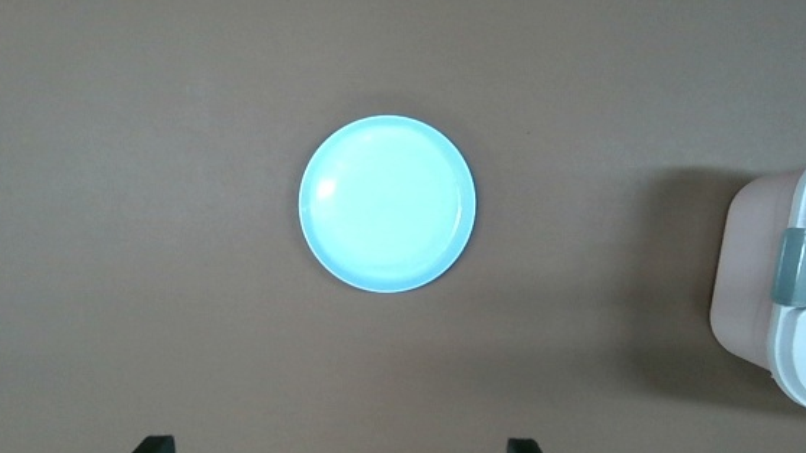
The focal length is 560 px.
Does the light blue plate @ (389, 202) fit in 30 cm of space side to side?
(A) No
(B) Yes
B
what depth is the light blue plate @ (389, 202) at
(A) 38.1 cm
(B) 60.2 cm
B
